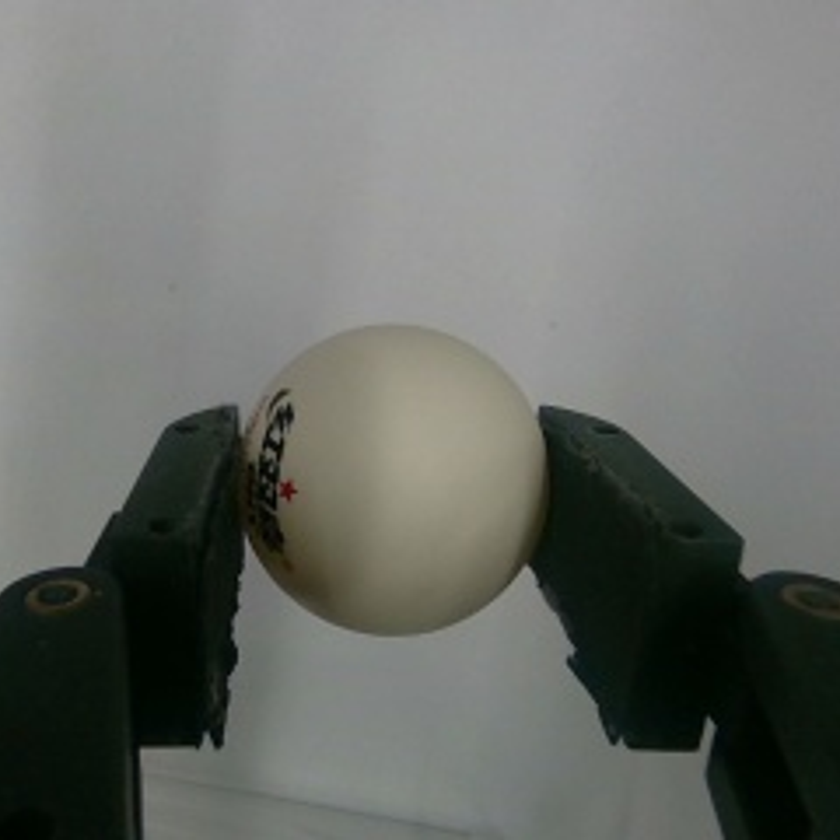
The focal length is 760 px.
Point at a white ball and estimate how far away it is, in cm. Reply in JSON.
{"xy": [397, 474], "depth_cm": 7.6}
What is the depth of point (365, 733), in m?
0.26
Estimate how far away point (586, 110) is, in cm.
23.9
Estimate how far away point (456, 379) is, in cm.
8.2
